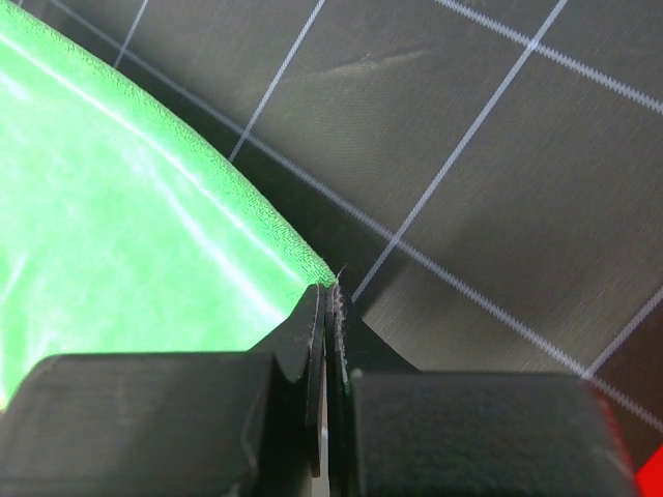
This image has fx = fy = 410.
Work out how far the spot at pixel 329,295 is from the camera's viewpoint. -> Its depth is about 131 millimeters.
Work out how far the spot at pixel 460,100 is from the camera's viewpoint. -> Its depth is about 190 millimeters.
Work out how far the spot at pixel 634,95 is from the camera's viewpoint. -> Its depth is about 167 millimeters.
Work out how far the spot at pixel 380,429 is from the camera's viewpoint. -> Its depth is about 31 millimeters.
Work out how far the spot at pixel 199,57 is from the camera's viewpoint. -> Its depth is about 238 millimeters.
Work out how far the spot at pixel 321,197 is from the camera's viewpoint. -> Its depth is about 215 millimeters.
